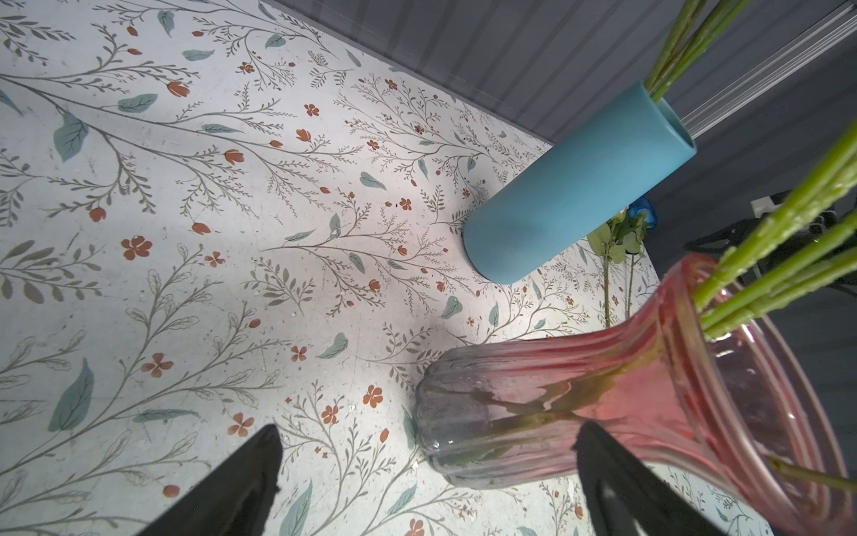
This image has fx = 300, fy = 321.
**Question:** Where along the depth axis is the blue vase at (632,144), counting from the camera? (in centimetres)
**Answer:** Its depth is about 22.8 centimetres.

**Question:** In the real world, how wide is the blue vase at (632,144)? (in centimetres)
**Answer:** Probably around 8.0 centimetres.

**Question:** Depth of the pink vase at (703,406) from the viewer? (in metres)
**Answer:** Somewhere near 0.095 metres.

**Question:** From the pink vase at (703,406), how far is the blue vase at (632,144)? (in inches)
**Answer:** It comes to 7.7 inches.

